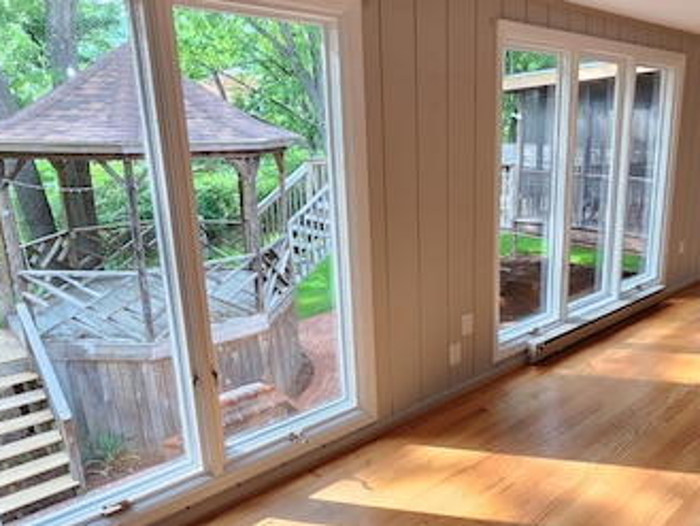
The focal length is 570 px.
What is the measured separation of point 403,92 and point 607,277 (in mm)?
2515

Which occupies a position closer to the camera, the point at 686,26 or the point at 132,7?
the point at 132,7

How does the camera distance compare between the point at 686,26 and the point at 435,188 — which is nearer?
the point at 435,188

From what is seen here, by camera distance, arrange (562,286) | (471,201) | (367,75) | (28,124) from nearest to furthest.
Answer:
(28,124)
(367,75)
(471,201)
(562,286)

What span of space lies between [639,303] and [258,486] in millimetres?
3147

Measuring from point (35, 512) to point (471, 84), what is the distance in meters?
2.45

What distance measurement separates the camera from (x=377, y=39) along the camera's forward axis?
242 cm

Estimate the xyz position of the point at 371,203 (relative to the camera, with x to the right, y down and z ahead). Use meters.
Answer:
(0.12, -0.26, 2.54)

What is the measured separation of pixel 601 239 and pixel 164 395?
3.16 m

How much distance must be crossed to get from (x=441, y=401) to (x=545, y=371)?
755 mm

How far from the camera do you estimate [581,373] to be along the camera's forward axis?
321 centimetres

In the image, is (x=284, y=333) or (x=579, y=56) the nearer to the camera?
(x=284, y=333)

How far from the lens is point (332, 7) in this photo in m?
2.26

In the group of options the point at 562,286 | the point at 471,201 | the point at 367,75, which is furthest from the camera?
the point at 562,286

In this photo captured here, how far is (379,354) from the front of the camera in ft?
8.92

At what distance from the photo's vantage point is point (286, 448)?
2480 mm

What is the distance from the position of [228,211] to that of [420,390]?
51.8 inches

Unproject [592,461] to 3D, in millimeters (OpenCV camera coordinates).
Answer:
(1083, 881, 2364)

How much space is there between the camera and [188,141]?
2079mm

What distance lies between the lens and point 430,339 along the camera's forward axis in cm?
292

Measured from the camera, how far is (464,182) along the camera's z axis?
287cm

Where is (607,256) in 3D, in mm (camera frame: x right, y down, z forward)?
(1981, -49, 4076)

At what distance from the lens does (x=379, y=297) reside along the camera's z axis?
266 centimetres
